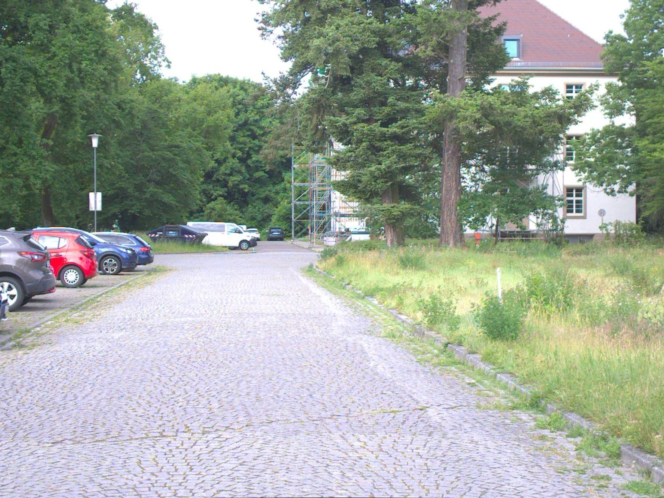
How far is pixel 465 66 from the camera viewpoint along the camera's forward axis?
195 feet

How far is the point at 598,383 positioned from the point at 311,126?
5209 centimetres

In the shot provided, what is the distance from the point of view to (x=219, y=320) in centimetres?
2356

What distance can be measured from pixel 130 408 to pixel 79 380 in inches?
99.3

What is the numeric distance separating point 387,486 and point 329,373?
6.55m

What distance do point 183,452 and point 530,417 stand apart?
3506mm

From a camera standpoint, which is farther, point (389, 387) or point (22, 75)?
point (22, 75)

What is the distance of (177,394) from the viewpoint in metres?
13.0

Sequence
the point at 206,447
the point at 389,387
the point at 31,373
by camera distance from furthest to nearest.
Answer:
the point at 31,373 → the point at 389,387 → the point at 206,447

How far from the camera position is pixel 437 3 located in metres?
57.6

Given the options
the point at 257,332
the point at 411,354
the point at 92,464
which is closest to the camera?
the point at 92,464

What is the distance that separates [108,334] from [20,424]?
1002cm

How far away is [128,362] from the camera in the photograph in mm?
16269

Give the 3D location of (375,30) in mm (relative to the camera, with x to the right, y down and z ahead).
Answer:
(1802, -8919, 58526)

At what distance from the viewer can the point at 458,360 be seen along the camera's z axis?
17.3 meters

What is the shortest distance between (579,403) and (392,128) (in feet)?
157

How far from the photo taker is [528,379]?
13997 mm

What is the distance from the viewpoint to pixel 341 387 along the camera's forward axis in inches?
538

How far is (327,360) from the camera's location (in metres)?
16.6

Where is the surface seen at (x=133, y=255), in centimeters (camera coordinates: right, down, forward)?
(-671, 21, 4796)

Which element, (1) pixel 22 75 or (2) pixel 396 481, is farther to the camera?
(1) pixel 22 75

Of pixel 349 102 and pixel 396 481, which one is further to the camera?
pixel 349 102

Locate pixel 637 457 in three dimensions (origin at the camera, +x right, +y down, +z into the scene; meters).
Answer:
(2.04, 1.38, 9.54)
